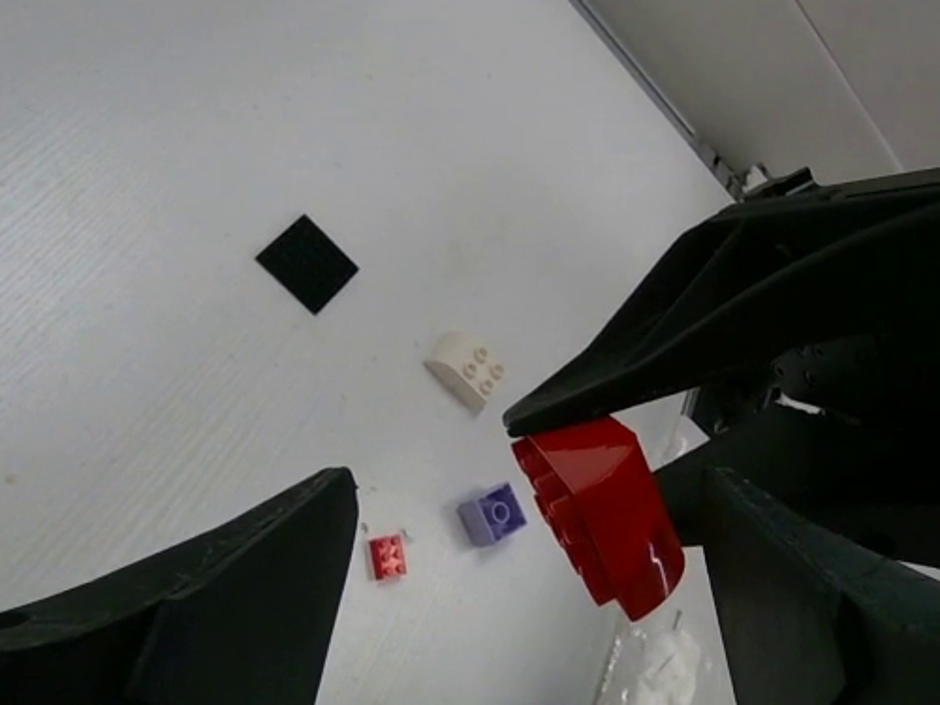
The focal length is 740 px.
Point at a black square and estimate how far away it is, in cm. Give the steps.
Position in the image: (305, 262)
Opposite edges: (280, 237), (336, 293)
Apparent size = √((336 − 280)² + (293 − 237)²) = 79 px
Real size ≈ 4.6 cm
Distance = focal length × real size / apparent size = 740 × 4.6 / 79 = 43.1 cm
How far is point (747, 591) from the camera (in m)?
0.114
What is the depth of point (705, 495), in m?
0.146
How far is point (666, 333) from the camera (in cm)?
17.8
